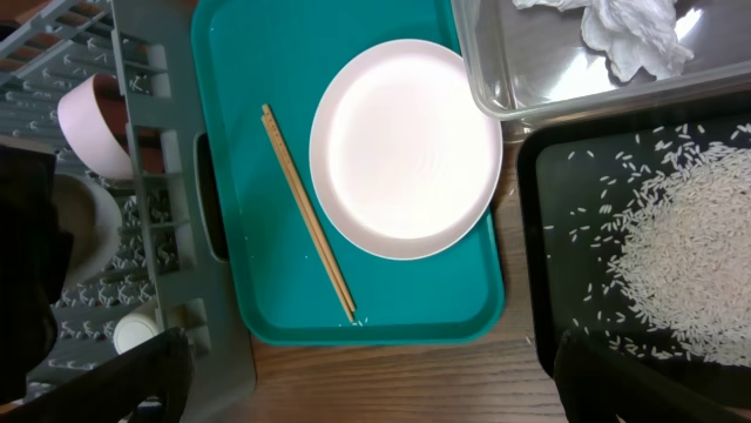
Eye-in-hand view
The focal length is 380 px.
sideways offset the teal tray near (275, 46) vs gripper
left by 4.2in
Do you know how far the fingertips are from the plate near (407, 150)?
~10.6in
To center the white tissue near (627, 25) on the gripper's axis, what sideways and vertical motion is required?
right by 6.0in, up by 3.1in
How far forward of the tool tip is the teal tray near (275, 46), along the tool axis?
~14.7in
